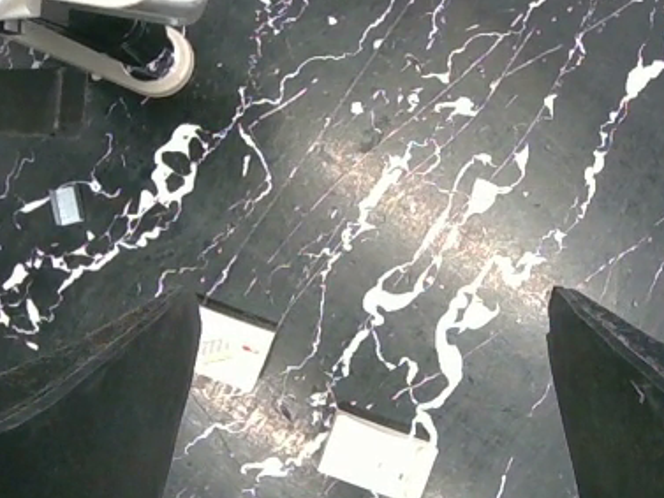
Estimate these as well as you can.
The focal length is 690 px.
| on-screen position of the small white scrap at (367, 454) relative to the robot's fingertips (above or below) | below |
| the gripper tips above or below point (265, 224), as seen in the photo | below |
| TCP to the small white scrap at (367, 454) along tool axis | 5 cm |
